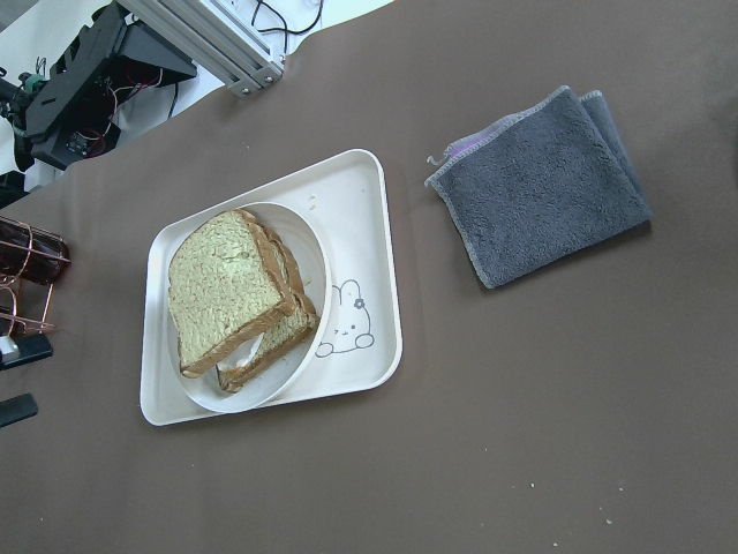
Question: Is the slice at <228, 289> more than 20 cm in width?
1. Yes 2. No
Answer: 2.

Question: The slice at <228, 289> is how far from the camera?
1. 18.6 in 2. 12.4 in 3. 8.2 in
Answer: 1.

